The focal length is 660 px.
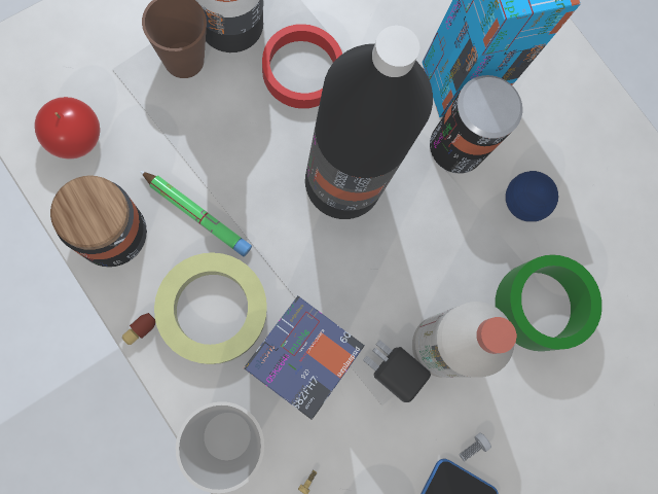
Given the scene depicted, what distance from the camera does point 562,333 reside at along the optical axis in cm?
72.4

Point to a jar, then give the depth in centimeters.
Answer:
(98,220), 61.5 centimeters

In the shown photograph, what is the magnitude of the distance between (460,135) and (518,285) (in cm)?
16.9

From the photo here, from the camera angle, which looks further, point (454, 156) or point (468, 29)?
point (454, 156)

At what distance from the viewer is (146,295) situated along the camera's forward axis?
0.70m

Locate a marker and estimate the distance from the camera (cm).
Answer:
(197, 214), 70.9 cm

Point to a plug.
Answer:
(139, 328)

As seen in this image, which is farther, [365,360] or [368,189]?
[365,360]

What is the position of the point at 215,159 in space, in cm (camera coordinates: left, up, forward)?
(12.7, 9.8, 73.8)

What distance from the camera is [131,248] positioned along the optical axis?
67.1 centimetres

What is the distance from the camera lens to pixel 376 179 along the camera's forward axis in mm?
597

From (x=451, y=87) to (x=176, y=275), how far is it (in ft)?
1.17

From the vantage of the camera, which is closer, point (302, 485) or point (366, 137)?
point (366, 137)

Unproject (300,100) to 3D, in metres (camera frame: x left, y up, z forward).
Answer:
(0.032, 0.163, 0.737)

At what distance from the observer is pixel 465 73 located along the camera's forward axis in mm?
671

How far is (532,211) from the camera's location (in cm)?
71.4

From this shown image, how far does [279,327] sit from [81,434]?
46.16 inches

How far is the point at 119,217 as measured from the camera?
61.7 cm

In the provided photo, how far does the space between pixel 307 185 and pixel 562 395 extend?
36.1 cm

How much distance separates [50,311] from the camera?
5.041 ft
